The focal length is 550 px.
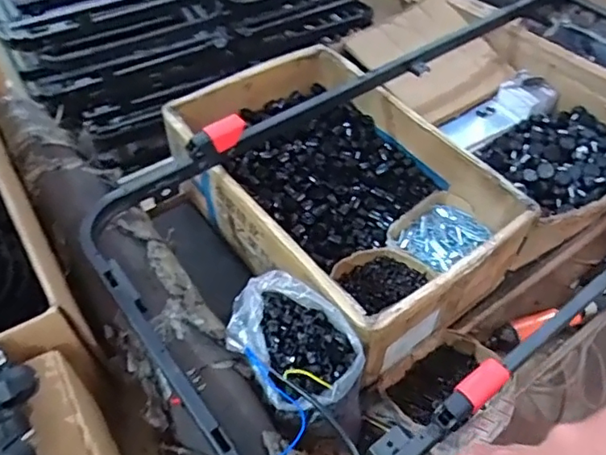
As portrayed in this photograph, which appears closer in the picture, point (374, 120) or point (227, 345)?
point (227, 345)

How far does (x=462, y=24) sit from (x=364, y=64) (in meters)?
0.256

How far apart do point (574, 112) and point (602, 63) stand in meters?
0.121

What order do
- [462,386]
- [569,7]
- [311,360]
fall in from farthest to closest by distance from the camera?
[569,7], [311,360], [462,386]

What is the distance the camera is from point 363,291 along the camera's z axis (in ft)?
2.791

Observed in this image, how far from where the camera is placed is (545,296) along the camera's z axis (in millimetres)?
949

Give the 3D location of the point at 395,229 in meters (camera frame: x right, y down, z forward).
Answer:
(0.152, 0.003, 0.907)

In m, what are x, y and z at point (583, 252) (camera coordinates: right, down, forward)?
(0.528, 0.048, 1.029)

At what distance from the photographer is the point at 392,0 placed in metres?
1.338

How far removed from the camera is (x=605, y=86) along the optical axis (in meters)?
1.041

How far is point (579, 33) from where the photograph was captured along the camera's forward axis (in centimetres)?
113.7

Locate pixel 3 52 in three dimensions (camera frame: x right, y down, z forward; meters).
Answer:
(-0.799, -0.468, 1.509)

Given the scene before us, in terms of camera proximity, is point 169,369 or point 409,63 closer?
point 169,369

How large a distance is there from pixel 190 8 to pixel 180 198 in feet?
2.901

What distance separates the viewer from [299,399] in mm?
610

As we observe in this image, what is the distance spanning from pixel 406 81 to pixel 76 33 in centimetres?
88.6

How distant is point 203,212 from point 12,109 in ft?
1.136

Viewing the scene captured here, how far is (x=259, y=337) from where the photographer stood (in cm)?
65.3

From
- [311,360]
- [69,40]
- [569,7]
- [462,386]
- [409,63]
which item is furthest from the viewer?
[69,40]

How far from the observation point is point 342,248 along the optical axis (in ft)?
2.969

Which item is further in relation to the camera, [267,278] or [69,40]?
[69,40]

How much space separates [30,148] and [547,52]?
97.2cm

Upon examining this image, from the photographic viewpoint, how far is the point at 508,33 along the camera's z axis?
1.154 meters
